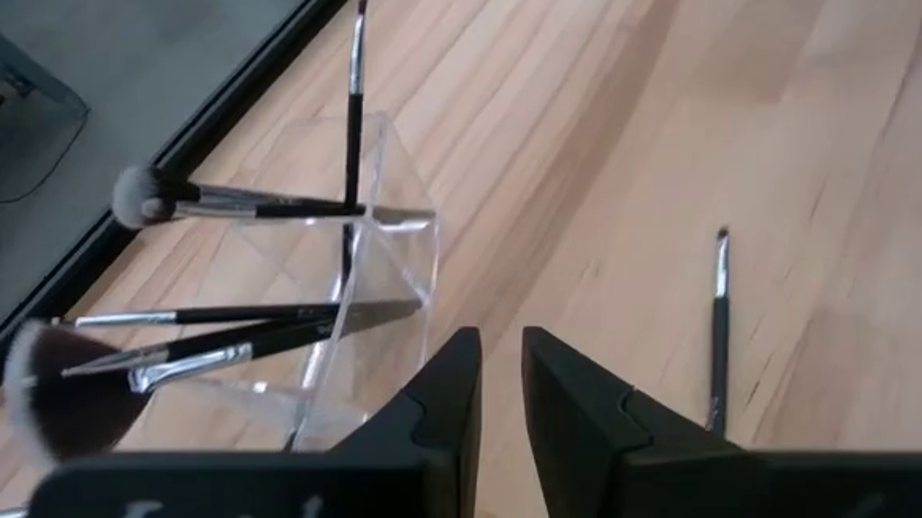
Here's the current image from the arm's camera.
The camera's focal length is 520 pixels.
Does reaching the brush at (76,409) with the camera take a longer move than reaching the long dark handle at (721,306)?
No
If a cursor that belongs on the long dark handle at (721,306) sat on the silver ferrule at (146,377) instead, which way would it be off, right or left?
Left
To stop the long dark handle at (721,306) from being pushed sideways into the silver ferrule at (146,377), which side of the long dark handle at (721,306) should a stopper go on, left or right, as the camera sees it?
Left
Which would a tape measure from the camera show a bigger reading for, the brush at (76,409) or the long dark handle at (721,306)?
The long dark handle
Plotting raw top-origin pixel (x, y) centers on a standard y-up chart, which point sits nearer the chart's bottom, the long dark handle at (721,306) or the brush at (76,409)?
The long dark handle
